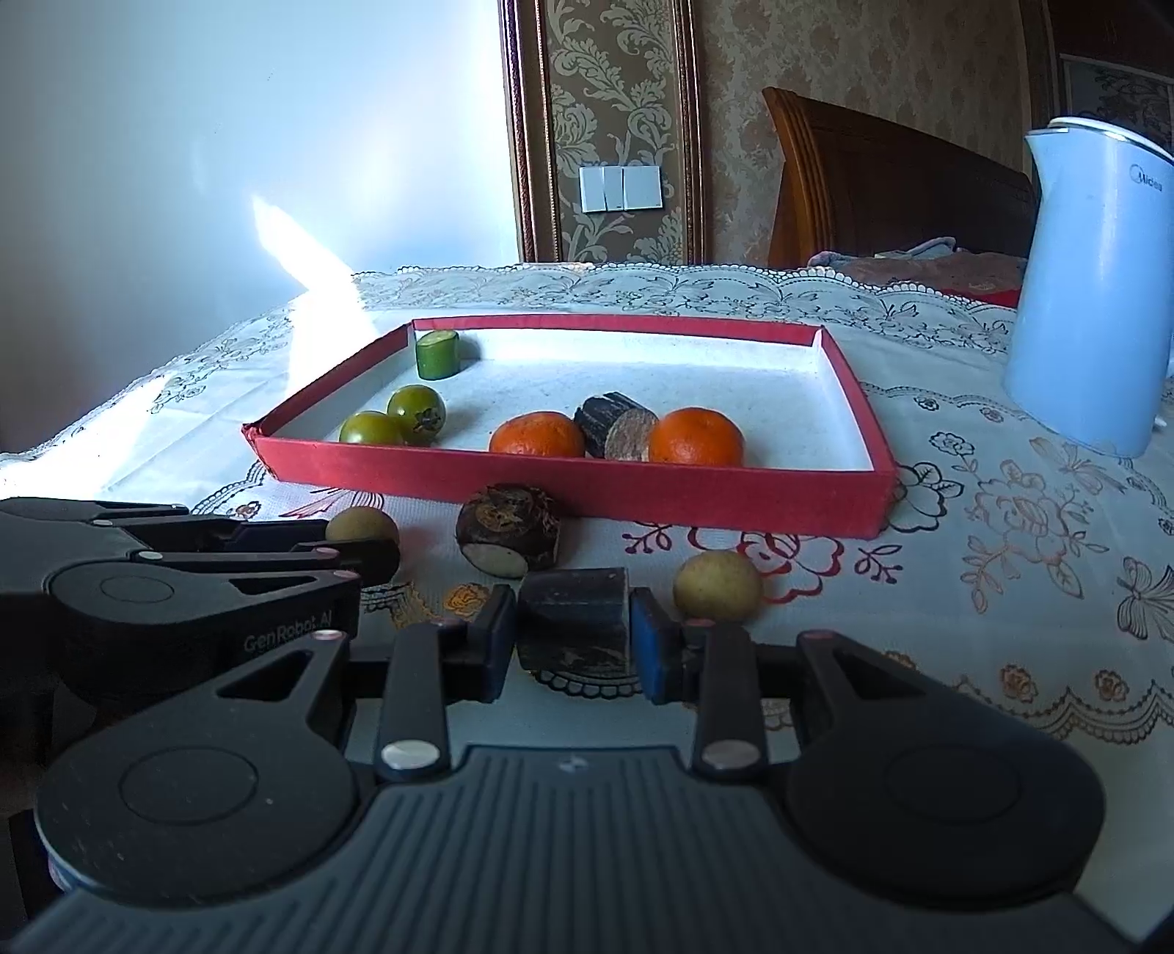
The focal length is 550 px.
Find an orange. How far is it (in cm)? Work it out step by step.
Location: (690, 435)
Endpoints: (651, 433), (743, 439)
Apparent size = √((743 - 651)² + (439 - 433)²) = 92 px
Actual size ≈ 4.0 cm
Depth = focal length · actual size / apparent size = 550 · 4.0 / 92 = 23.9 cm
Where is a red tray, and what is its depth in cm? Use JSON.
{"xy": [784, 382], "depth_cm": 33.6}
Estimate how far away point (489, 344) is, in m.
0.40
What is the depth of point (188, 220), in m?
0.74
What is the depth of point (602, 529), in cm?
23.0
